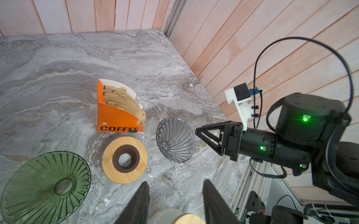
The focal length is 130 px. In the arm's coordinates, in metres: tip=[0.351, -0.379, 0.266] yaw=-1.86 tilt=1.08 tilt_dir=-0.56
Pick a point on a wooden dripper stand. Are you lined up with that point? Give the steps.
Wooden dripper stand: pixel (126, 177)
Spot straight below the gripper: (125, 194)
Gap right in the picture ≈ -0.007 m
Gap up in the picture ≈ 0.030 m
Picture right, in the arm's axes = (cos(yaw), sin(yaw)) = (cos(-1.86), sin(-1.86)) = (-0.285, -0.958)
Picture up, in the arm's axes = (-sin(yaw), cos(yaw)) = (0.958, -0.285)
Move = gap right × picture right + gap up × picture up = -0.007 × (-0.285, -0.958) + 0.030 × (0.958, -0.285) = (0.031, -0.002) m
Goal = tip + move = (0.351, -0.379) + (0.031, -0.002) = (0.382, -0.381) m
Length of the move = √(0.031² + (-0.002)²) = 0.031 m
Lined up (within 0.02 m)? 0.031 ≥ 0.02, so no
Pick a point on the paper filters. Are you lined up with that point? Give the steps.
Paper filters: pixel (119, 100)
Spot straight below the gripper: (125, 194)
Gap right in the picture ≈ -0.056 m
Gap up in the picture ≈ 0.166 m
Picture right, in the arm's axes = (cos(yaw), sin(yaw)) = (cos(-1.86), sin(-1.86)) = (-0.285, -0.958)
Picture up, in the arm's axes = (-sin(yaw), cos(yaw)) = (0.958, -0.285)
Move = gap right × picture right + gap up × picture up = -0.056 × (-0.285, -0.958) + 0.166 × (0.958, -0.285) = (0.175, 0.006) m
Goal = tip + move = (0.351, -0.379) + (0.175, 0.006) = (0.526, -0.373) m
Length of the move = √(0.175² + 0.006²) = 0.175 m
Lined up (within 0.02 m)? 0.175 ≥ 0.02, so no
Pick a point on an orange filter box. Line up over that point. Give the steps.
Orange filter box: pixel (114, 118)
Spot straight below the gripper: (125, 194)
Gap right in the picture ≈ -0.058 m
Gap up in the picture ≈ 0.133 m
Picture right, in the arm's axes = (cos(yaw), sin(yaw)) = (cos(-1.86), sin(-1.86)) = (-0.285, -0.958)
Picture up, in the arm's axes = (-sin(yaw), cos(yaw)) = (0.958, -0.285)
Move = gap right × picture right + gap up × picture up = -0.058 × (-0.285, -0.958) + 0.133 × (0.958, -0.285) = (0.144, 0.018) m
Goal = tip + move = (0.351, -0.379) + (0.144, 0.018) = (0.495, -0.361) m
Length of the move = √(0.144² + 0.018²) = 0.145 m
Lined up already (within 0.02 m)? 0.145 ≥ 0.02, so no
